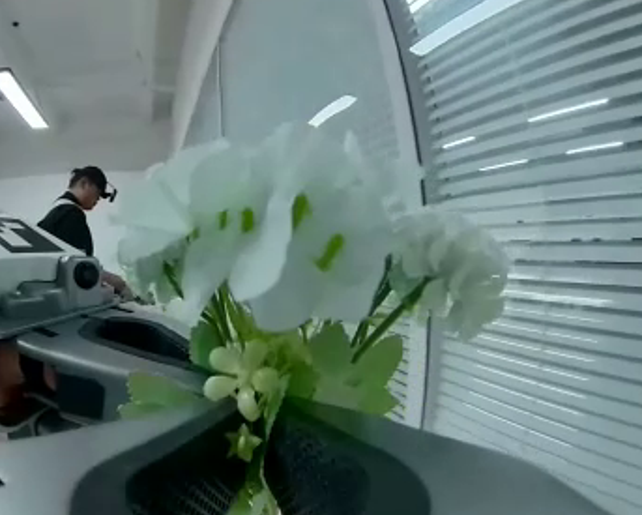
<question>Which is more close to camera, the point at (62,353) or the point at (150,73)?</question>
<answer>The point at (62,353) is closer.</answer>
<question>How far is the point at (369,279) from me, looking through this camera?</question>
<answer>I'd say 10.0cm.</answer>
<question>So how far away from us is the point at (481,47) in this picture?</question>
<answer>I'd estimate 32.4cm.</answer>
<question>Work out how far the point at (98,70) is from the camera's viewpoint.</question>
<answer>The point at (98,70) sits about 228.8cm away.</answer>
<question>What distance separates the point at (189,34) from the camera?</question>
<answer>Its depth is about 206.6cm.</answer>
